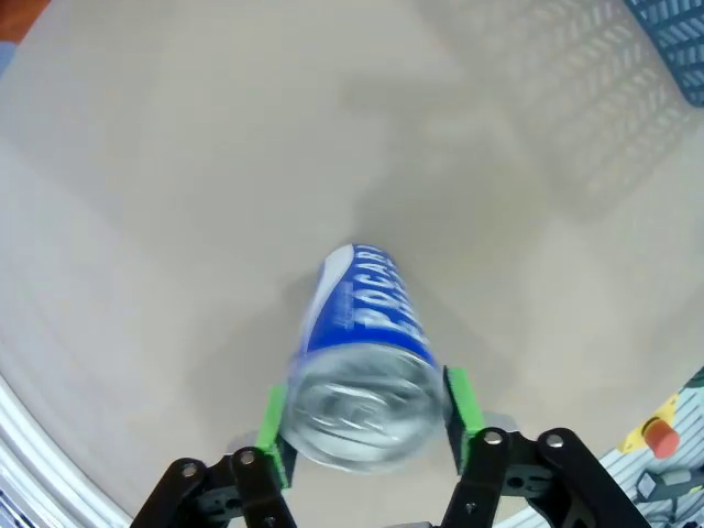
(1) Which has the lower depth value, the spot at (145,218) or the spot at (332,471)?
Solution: The spot at (145,218) is closest.
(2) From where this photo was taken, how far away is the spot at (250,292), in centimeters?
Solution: The camera is 24.8 centimetres from the spot at (250,292).
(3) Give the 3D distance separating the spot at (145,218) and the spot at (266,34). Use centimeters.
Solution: They're about 14.1 centimetres apart.
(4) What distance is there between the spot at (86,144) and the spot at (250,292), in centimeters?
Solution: It's about 16.3 centimetres.
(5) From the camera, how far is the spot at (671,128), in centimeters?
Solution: The spot at (671,128) sits about 20.4 centimetres away.
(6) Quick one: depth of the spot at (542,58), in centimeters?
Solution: It's 20.0 centimetres away.
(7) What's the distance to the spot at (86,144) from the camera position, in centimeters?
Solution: I'd estimate 22.3 centimetres.
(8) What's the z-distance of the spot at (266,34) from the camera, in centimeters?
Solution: That's 20.3 centimetres.
